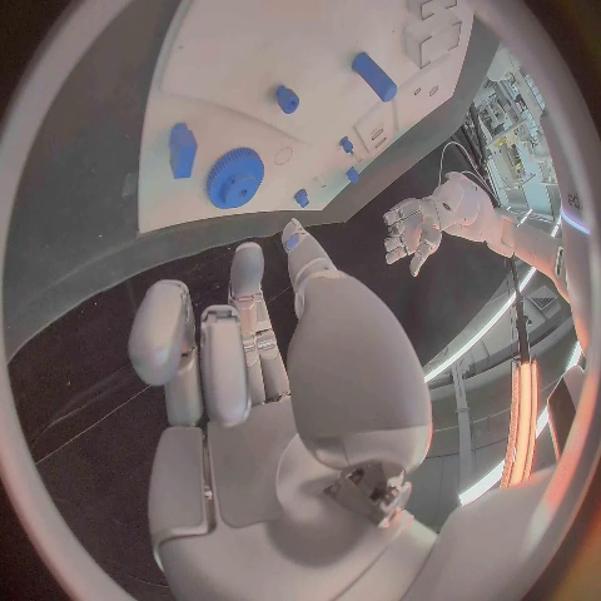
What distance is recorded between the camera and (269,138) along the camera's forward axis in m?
0.13

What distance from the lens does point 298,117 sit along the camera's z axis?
115mm

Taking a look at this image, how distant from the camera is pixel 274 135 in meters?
0.13

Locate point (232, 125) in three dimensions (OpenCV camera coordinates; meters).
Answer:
(-0.049, -0.108, 0.099)

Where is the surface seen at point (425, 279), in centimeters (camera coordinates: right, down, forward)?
(87.7, -10.7, 93.9)

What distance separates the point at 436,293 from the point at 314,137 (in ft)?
4.09

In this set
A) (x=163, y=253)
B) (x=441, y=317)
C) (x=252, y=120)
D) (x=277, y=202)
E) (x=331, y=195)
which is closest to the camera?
(x=252, y=120)

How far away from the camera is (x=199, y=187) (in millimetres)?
132

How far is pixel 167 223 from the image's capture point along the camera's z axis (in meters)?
0.14

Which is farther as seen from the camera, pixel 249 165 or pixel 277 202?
pixel 277 202

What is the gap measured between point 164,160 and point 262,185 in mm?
125

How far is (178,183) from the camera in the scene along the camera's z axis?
0.11 metres

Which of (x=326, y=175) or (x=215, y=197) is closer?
(x=215, y=197)

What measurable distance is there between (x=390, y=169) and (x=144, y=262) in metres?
0.61

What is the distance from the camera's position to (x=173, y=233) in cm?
16.1

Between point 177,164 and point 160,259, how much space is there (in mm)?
153

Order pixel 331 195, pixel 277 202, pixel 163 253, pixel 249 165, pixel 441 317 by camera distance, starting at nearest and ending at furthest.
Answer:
pixel 249 165
pixel 163 253
pixel 277 202
pixel 331 195
pixel 441 317

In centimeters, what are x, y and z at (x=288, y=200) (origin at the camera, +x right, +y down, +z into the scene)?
(-1.1, -13.7, 27.3)

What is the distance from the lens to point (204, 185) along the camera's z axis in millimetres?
135

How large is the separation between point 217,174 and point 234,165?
0.65 inches

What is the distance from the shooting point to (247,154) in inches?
4.99

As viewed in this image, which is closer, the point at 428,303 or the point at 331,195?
the point at 331,195

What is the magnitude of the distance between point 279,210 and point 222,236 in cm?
10.9
